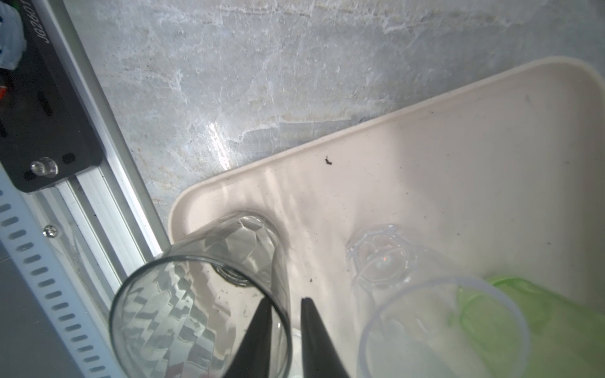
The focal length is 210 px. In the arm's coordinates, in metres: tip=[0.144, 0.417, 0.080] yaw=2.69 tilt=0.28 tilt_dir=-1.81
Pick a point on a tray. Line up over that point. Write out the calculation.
Tray: pixel (477, 167)
Where the gripper would land: (284, 309)
Offset right in the image: about 0.121 m
Offset up in the image: about 0.054 m
Image right, in the arm's axes = (cos(yaw), sin(yaw)) = (cos(2.69), sin(2.69)) = (-0.900, 0.436)
Image up, in the arm's axes = (-sin(yaw), cos(yaw)) = (-0.436, -0.900)
Move = offset right * image right + offset up * image up = 0.121 * (-0.900, 0.436) + 0.054 * (-0.436, -0.900) = (-0.132, 0.004) m
Goal = tip + move = (0.144, 0.417) + (-0.132, 0.004) = (0.012, 0.421) m
Length of the move = sqrt((-0.132)^2 + 0.004^2) = 0.132 m
Already lined up (within 0.02 m)? 0.132 >= 0.02, so no
